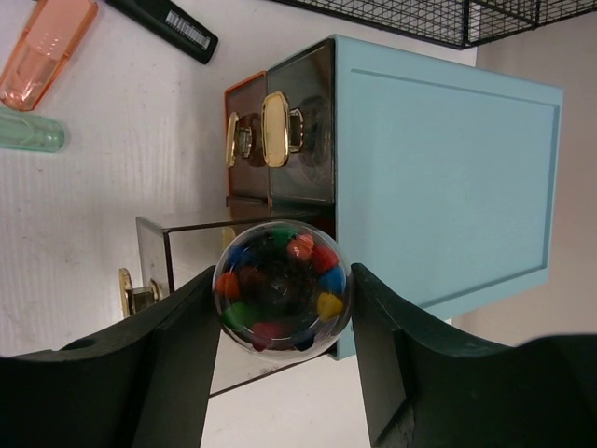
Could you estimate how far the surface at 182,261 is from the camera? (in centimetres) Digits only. 15
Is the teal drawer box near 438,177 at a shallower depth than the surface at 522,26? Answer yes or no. Yes.
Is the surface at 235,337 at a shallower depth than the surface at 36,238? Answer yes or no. Yes.
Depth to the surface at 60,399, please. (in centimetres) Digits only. 5
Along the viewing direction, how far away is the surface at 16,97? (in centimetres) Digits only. 21
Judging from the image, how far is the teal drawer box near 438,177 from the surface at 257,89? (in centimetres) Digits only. 13
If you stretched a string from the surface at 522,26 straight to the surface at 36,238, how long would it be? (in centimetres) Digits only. 50
